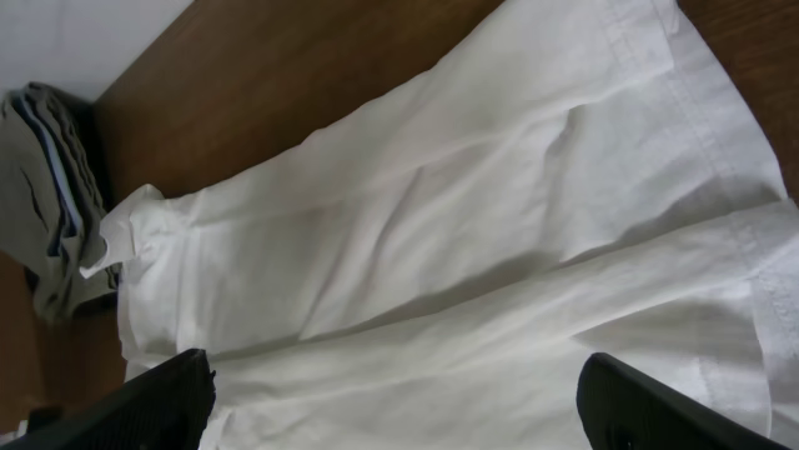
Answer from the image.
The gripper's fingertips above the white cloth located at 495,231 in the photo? No.
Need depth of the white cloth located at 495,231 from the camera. Approx. 23.9 cm.
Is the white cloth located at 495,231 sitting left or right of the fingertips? Right.
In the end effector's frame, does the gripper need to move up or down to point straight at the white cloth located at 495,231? Down.
